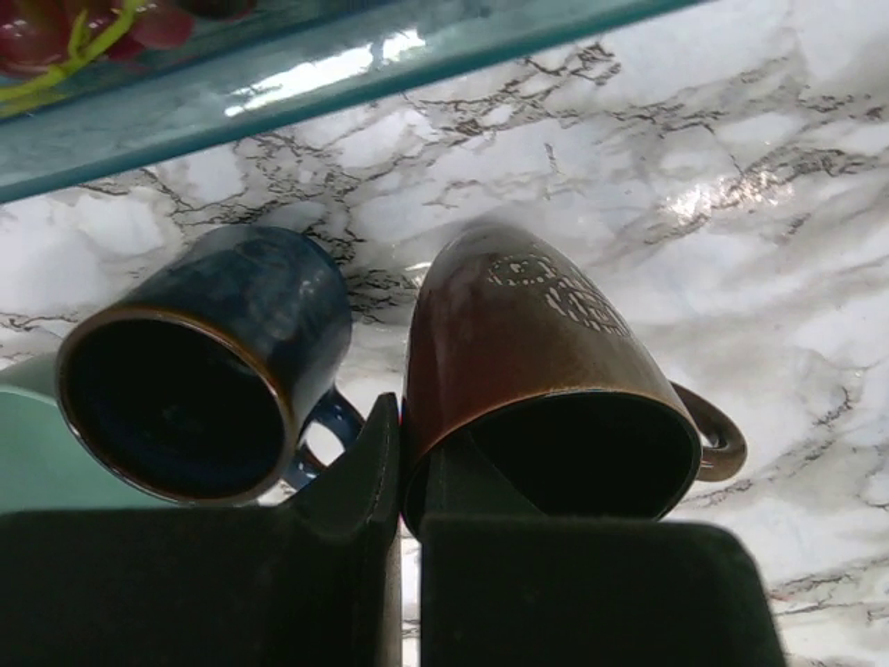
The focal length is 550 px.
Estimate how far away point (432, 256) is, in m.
0.195
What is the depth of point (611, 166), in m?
0.174
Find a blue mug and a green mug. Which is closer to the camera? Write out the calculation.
Blue mug: at (192, 385), depth ≈ 17.9 cm
Green mug: at (47, 473), depth ≈ 21.5 cm
Compare the depths: 17.9 < 21.5
Closer to the camera: blue mug
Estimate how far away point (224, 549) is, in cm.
3.2
